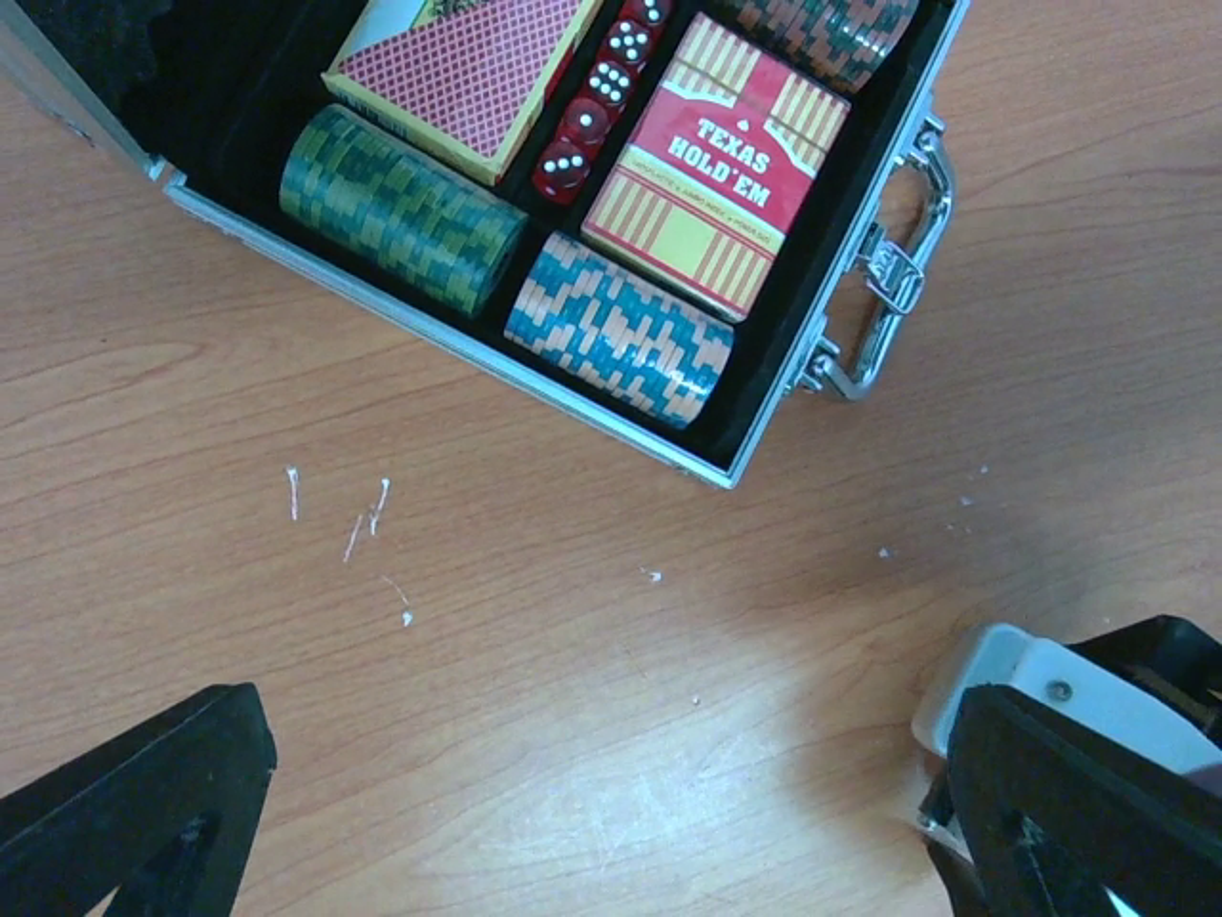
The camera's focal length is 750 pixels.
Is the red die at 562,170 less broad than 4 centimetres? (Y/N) Y.
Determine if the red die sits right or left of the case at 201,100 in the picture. Right.
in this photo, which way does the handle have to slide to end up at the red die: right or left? Left.
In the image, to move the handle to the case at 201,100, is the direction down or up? Up.
